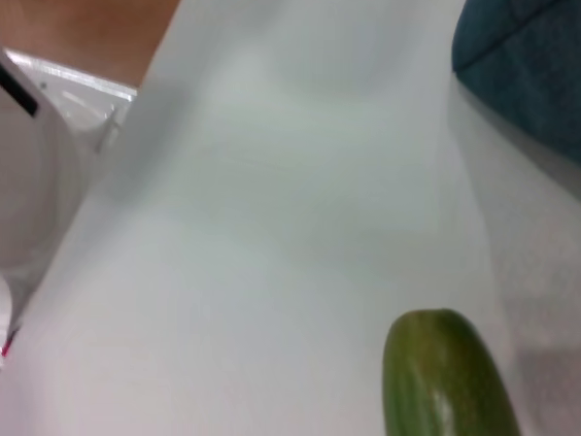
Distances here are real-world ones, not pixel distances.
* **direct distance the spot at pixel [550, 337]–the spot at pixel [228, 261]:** 140mm.
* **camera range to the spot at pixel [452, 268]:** 270mm.
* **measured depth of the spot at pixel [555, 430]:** 251mm.
